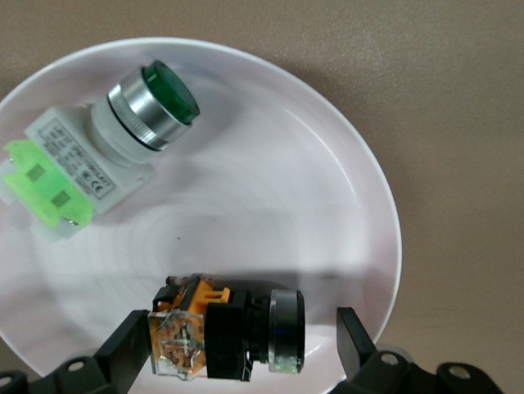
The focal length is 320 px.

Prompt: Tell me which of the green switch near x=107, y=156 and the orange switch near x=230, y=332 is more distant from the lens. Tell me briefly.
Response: Probably the orange switch.

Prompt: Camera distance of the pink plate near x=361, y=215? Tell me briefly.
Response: Estimated at 13.9cm.

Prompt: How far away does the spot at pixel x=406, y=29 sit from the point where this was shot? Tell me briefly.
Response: Somewhere near 12.0cm.

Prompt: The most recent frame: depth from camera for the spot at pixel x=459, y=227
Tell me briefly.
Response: Estimated at 14.7cm.

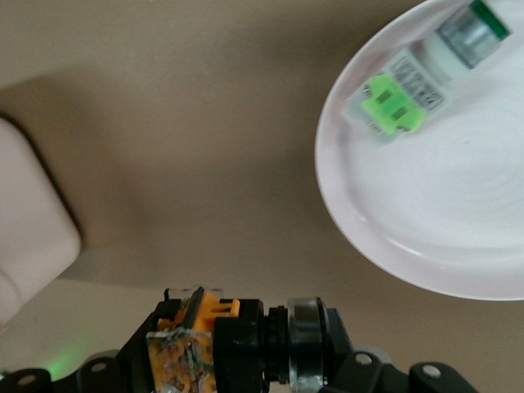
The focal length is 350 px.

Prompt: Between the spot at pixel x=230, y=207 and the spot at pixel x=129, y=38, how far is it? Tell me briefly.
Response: approx 15.5cm

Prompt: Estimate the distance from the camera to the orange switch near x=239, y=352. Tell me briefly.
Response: 12.1cm from the camera.

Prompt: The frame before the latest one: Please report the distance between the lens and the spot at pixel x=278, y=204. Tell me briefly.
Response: 14.2cm, roughly.

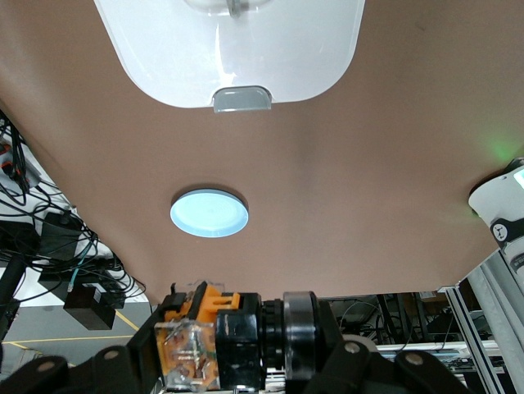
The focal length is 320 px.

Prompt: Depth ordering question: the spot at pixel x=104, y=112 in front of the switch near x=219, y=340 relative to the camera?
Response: no

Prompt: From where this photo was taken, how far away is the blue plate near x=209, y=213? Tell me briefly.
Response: Maybe 77.8cm.

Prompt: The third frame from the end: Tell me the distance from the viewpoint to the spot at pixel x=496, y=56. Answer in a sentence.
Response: The depth is 12.3cm.

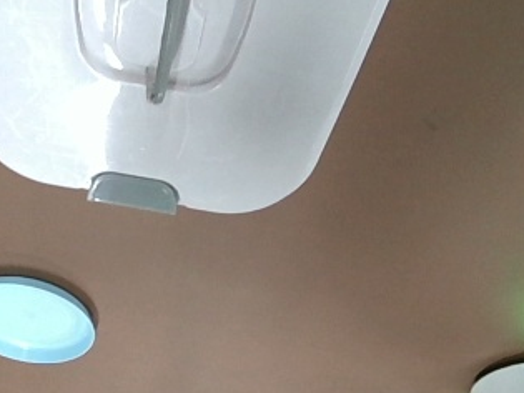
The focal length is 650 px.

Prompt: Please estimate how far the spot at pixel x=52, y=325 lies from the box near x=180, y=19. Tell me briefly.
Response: ~59.2cm

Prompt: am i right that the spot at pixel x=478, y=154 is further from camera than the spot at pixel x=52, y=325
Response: no

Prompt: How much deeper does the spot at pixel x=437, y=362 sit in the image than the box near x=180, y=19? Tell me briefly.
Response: Just about 54.5cm.

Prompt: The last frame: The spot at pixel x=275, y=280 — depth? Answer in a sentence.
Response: The depth is 77.7cm.

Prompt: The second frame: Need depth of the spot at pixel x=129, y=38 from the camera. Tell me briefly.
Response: Close to 26.5cm.

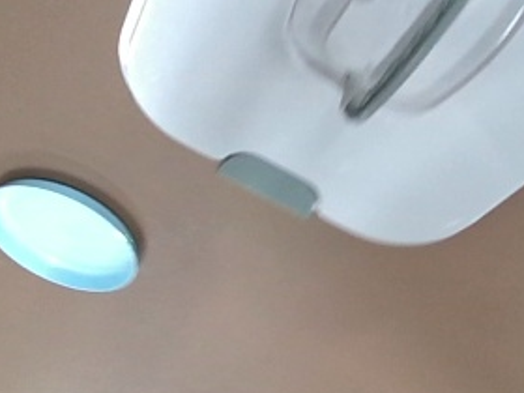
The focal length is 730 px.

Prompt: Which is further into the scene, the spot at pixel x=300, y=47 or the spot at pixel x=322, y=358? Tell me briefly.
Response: The spot at pixel x=322, y=358, by depth.

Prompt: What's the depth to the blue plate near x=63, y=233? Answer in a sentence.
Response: The blue plate near x=63, y=233 sits about 84.7cm away.

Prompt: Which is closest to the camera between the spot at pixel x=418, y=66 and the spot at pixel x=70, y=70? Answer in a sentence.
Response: The spot at pixel x=418, y=66 is closer to the camera.

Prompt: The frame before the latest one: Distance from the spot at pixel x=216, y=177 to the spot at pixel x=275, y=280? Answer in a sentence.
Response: It comes to 35.1cm.

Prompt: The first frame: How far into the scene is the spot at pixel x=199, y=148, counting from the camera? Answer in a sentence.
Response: It's 13.4cm away.

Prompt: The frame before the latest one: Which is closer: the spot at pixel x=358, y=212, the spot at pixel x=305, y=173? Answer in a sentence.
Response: I'd say the spot at pixel x=305, y=173.

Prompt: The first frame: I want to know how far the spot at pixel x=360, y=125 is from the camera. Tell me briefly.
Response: 13.3cm, roughly.

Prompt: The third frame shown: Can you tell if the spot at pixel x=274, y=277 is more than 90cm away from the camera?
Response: yes

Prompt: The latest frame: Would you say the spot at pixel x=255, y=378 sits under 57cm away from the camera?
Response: no

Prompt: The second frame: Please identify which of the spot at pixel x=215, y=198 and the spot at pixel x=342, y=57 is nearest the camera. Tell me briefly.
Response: The spot at pixel x=342, y=57, it seems.

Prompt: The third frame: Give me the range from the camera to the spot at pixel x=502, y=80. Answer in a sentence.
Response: It's about 52.3cm away.

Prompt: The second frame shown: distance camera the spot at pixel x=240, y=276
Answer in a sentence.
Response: The spot at pixel x=240, y=276 sits about 34.5cm away.

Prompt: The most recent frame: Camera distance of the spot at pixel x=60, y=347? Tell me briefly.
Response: Estimated at 109.1cm.

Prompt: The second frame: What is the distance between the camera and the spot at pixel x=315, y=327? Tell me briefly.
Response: Close to 12.6cm.

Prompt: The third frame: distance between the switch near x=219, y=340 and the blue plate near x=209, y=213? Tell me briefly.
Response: About 66.5cm, straight-line.

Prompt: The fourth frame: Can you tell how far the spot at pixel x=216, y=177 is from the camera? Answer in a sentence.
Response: Its depth is about 44.9cm.

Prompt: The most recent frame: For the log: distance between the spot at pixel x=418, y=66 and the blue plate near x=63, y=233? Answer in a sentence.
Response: It comes to 58.4cm.

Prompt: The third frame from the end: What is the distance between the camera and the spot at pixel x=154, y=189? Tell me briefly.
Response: 70.5cm from the camera.

